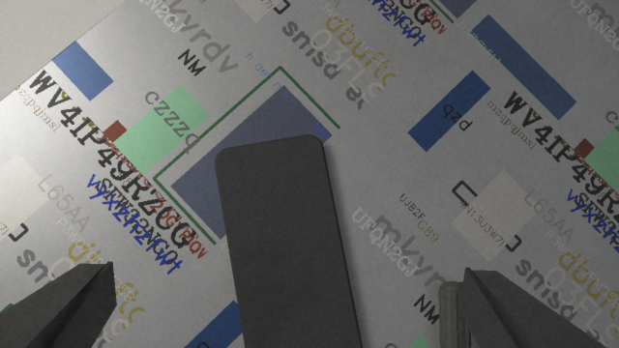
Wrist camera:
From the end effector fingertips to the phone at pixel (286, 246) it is twenty-four centimetres.
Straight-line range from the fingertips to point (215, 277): twenty-five centimetres.
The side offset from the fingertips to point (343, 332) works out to three centimetres right.
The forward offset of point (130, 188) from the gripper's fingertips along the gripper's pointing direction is twenty-four centimetres.
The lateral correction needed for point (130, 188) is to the left.
